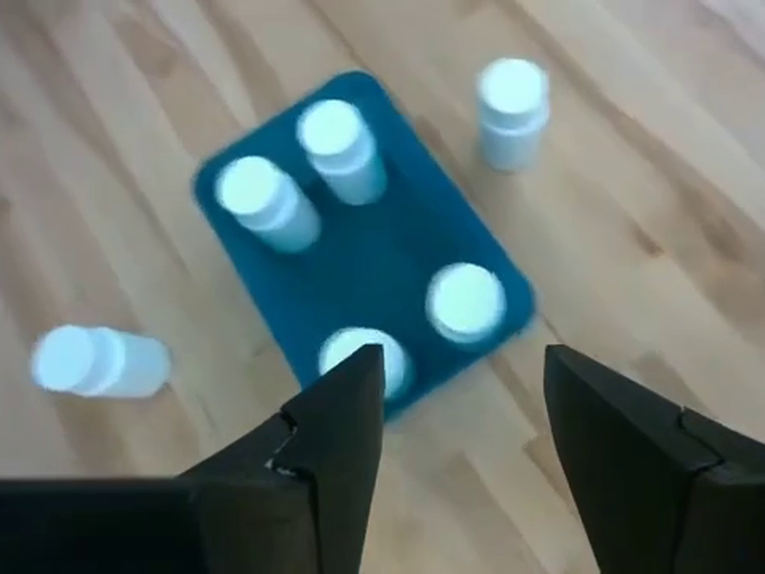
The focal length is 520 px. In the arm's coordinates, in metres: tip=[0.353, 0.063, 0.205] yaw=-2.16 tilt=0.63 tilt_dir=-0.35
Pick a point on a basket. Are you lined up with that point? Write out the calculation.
Basket: at (367, 225)
Spot straight below the gripper: (502, 401)
Gap right in the image ≈ -0.087 m
Gap up in the image ≈ 0.115 m
Image right, in the arm's axes = (cos(yaw), sin(yaw)) = (cos(-2.16), sin(-2.16)) = (-0.556, -0.831)
Image up, in the arm's axes = (-sin(yaw), cos(yaw)) = (0.831, -0.556)
Move = gap right · image right + gap up · image up = -0.087 · (-0.556, -0.831) + 0.115 · (0.831, -0.556) = (0.144, 0.008) m
Target = tip + move = (0.353, 0.063) + (0.144, 0.008) = (0.497, 0.071) m
Length of the move = √(0.144² + 0.008²) = 0.144 m
Lined up (within 0.02 m)? 0.144 ≥ 0.02, so no
